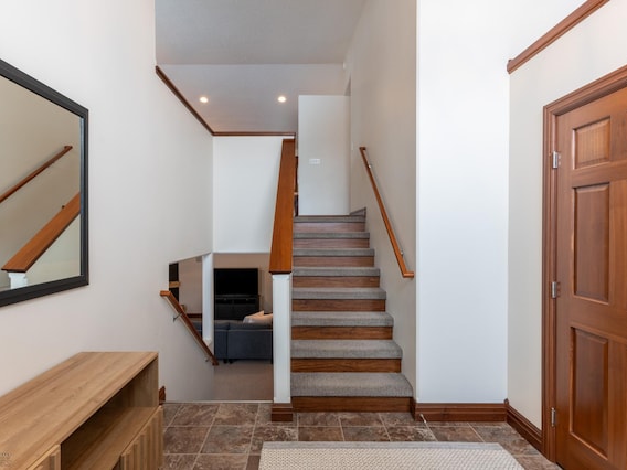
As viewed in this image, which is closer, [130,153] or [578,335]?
[578,335]

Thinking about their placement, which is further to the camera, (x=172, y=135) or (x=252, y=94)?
(x=252, y=94)

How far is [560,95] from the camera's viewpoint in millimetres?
2028

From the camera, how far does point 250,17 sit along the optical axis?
450 cm

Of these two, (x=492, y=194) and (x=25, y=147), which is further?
(x=492, y=194)

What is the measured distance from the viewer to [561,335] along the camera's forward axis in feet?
6.69

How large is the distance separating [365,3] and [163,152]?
311cm

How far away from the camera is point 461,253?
2467 mm

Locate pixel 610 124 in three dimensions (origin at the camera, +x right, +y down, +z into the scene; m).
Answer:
(1.43, -0.53, 1.75)

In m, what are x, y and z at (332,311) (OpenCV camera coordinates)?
(0.18, 0.73, 3.37)

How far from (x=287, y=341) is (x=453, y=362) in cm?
116

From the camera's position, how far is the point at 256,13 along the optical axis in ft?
14.5

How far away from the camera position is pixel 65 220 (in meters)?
1.72

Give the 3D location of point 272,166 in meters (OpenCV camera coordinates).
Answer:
(-0.59, -0.97, 4.92)

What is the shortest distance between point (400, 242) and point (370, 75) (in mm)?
2162

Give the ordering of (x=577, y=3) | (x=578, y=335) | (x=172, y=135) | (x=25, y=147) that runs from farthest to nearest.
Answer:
(x=172, y=135)
(x=577, y=3)
(x=578, y=335)
(x=25, y=147)

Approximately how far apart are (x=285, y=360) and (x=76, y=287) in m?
1.37

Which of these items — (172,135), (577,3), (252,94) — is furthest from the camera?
(252,94)

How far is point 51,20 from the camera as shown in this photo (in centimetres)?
162

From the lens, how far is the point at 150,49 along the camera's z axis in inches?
106

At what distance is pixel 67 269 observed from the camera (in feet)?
5.72

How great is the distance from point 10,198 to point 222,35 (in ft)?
14.8

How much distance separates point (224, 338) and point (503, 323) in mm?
4972
